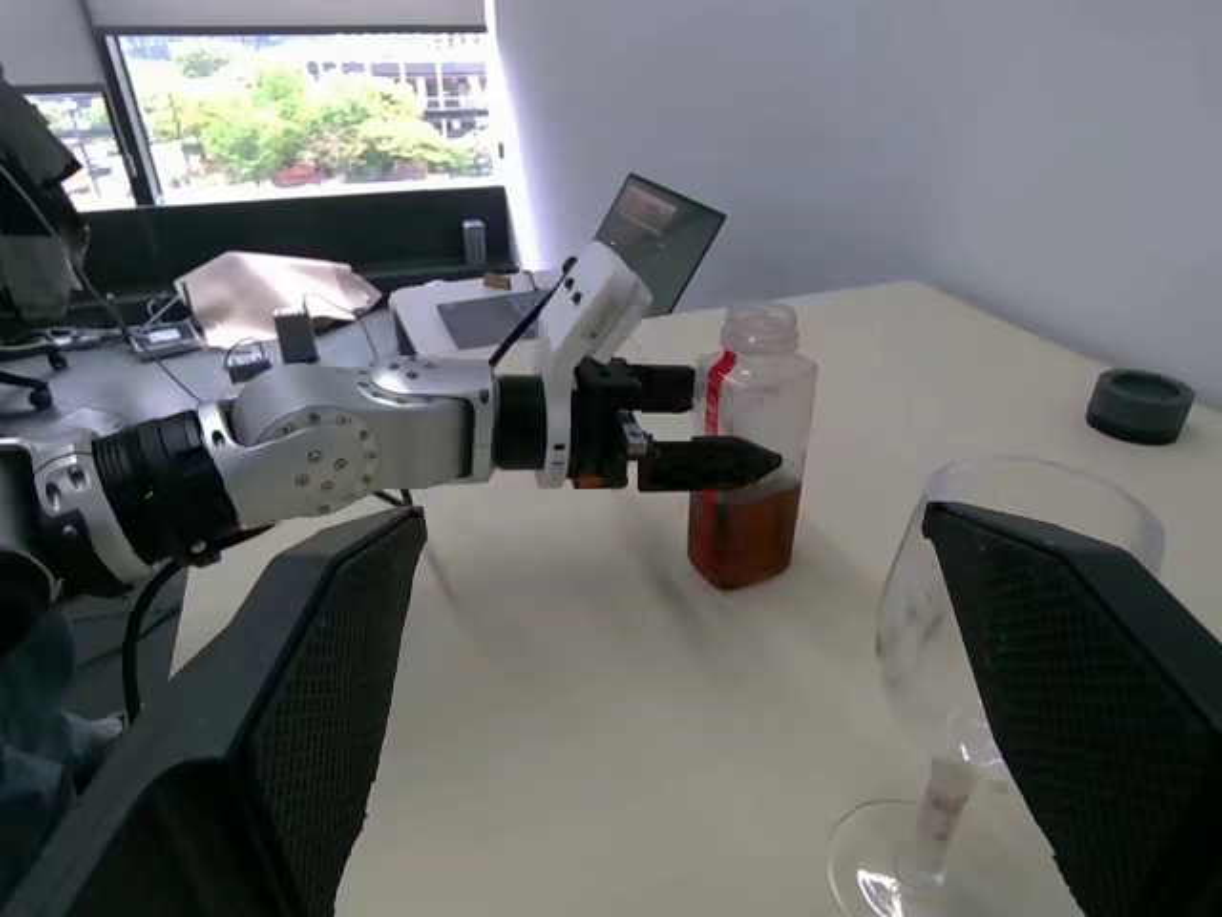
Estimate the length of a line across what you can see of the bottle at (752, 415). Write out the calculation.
Real size ≈ 15.0 cm
Endpoints: (738, 586), (762, 304)
Size in pixels = √((762 − 738)² + (586 − 304)²) = 283 px
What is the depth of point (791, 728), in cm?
33.2
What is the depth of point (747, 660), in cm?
36.7
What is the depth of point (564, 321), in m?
0.33
